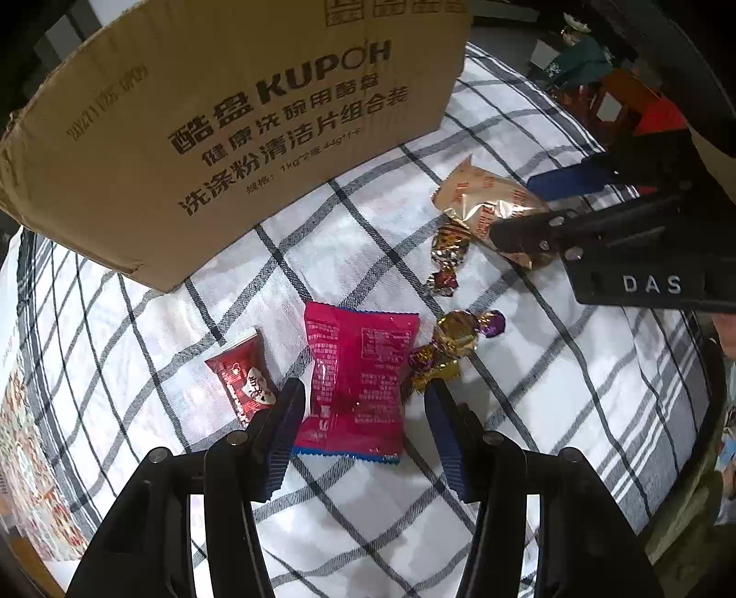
(1) Work out how far the small dark red packet located at 241,372 is from the cardboard box located at 195,117. Write numbers in words.
Solution: Twelve centimetres
(2) Checking: how far is the pink snack packet located at 359,349 from my camera right now? Write numbers in words.
Solution: Thirteen centimetres
